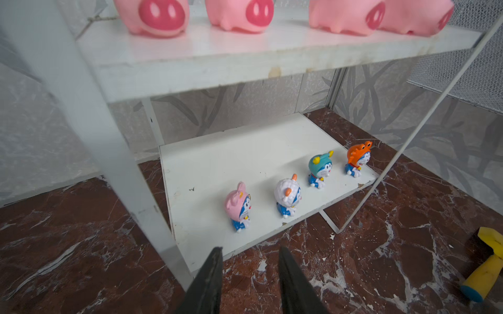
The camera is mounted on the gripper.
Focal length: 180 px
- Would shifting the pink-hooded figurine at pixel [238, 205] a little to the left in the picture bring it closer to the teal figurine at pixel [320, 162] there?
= no
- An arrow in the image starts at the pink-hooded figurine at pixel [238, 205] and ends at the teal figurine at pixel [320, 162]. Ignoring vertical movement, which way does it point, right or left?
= right
